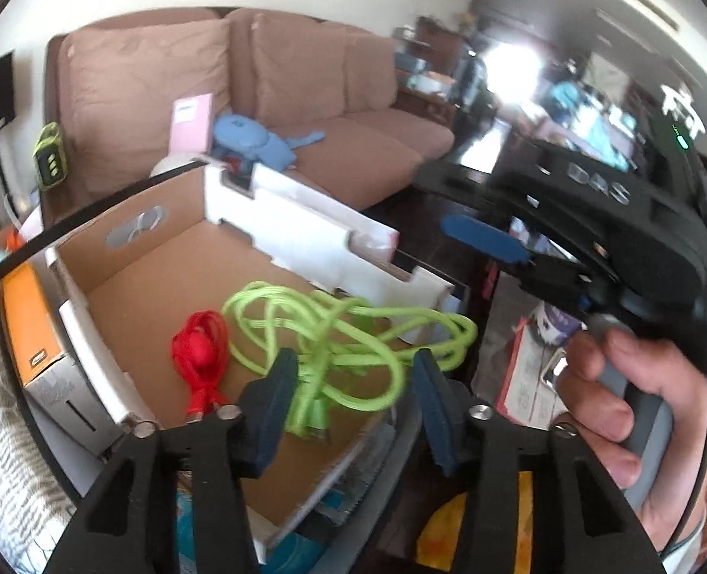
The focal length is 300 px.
ok so the spot at pixel <254, 455> and the cardboard box located at <132, 278>, which one is further away from the camera in this shot
=> the cardboard box located at <132, 278>
please estimate depth for the spot at pixel <213, 424>
(Unit: meters)
=> 0.068 m
What depth does the camera see the spot at pixel <523, 406> at, in meters?
=> 0.444 m
what is distance of the spot at pixel <255, 412> to the camera
(Unit: meters)
=> 0.078 m
distance camera the spot at pixel <551, 168>
(Unit: meters)
=> 0.078 m
How long would a straight line from the cardboard box located at <132, 278> to the spot at pixel <213, 424> be, in meters?
=> 0.216 m
